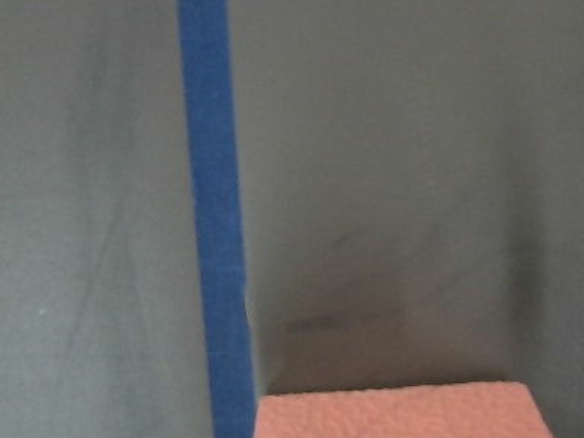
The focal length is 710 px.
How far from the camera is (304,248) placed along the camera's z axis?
0.153m

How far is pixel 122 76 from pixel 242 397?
7.4 centimetres

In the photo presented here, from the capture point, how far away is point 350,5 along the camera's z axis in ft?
0.470

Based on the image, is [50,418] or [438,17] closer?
[438,17]

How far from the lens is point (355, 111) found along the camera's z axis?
0.147 metres

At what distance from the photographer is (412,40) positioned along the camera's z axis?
144 mm

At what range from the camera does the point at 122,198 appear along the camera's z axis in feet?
0.502

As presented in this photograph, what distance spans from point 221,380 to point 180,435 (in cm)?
1.6

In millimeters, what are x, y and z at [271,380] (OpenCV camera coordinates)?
(-5, 36, 159)

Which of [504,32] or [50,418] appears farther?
[50,418]

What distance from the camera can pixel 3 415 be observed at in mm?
163

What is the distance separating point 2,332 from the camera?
0.160m

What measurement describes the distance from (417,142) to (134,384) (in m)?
0.082

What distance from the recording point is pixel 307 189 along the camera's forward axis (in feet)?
0.494

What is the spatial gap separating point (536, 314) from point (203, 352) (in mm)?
75

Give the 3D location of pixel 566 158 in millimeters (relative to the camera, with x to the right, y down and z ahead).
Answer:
(58, -13, 147)

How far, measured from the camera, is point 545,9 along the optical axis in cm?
14.1

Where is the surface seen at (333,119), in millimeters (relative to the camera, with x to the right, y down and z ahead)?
(9, -21, 148)

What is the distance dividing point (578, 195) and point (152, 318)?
9.6cm

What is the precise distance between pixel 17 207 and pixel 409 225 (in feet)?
0.275
